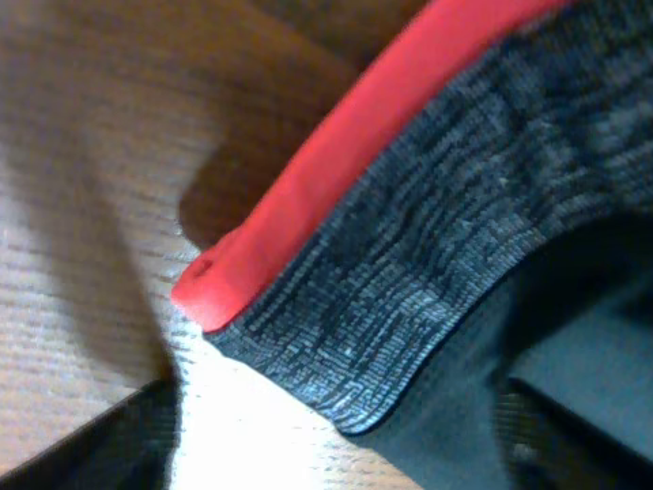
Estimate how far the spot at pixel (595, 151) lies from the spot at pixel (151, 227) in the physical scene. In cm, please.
8.0 centimetres.
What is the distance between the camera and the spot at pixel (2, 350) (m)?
0.085 metres.
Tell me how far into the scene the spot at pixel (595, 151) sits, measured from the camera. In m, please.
0.078 metres.
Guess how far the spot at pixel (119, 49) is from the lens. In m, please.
0.063 metres.
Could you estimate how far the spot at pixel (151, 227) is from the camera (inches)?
3.0 inches.
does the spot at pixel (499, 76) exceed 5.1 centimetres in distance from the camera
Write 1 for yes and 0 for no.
1
